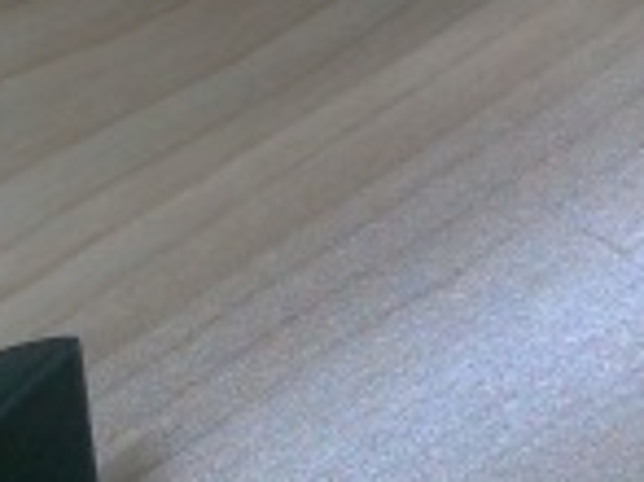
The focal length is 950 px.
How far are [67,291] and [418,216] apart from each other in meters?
0.06

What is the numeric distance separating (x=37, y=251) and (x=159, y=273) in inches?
0.82

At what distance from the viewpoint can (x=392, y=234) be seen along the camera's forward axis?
0.15 m

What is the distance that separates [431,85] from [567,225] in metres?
0.04

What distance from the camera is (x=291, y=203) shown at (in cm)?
15.9

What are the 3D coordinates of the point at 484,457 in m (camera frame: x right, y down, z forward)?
(0.023, 0.031, 0.130)

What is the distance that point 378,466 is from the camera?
0.432ft

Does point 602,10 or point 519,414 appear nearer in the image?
point 519,414

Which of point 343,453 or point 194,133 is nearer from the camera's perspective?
point 343,453

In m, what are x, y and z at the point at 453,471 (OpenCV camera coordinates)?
(0.018, 0.032, 0.130)

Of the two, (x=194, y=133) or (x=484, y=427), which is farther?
(x=194, y=133)

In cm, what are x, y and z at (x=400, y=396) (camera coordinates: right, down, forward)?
(1.2, 2.3, 13.7)

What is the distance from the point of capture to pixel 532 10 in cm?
17.6

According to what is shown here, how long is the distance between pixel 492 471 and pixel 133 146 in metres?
0.08

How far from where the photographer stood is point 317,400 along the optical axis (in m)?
0.14

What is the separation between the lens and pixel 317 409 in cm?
13.9

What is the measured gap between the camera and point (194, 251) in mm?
156

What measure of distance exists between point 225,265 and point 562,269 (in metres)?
0.05

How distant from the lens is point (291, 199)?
0.16m

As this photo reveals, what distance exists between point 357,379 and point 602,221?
4.7 centimetres

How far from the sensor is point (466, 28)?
176 mm
